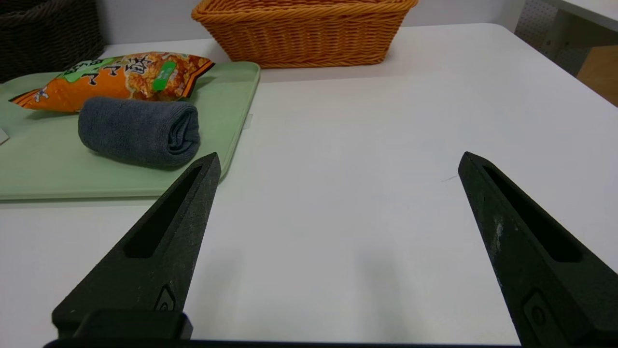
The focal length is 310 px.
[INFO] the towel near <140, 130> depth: 273 millimeters
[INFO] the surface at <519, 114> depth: 328 millimeters
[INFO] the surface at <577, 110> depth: 327 millimeters
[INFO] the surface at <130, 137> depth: 279 millimeters
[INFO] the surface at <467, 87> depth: 379 millimeters
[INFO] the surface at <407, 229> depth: 226 millimeters
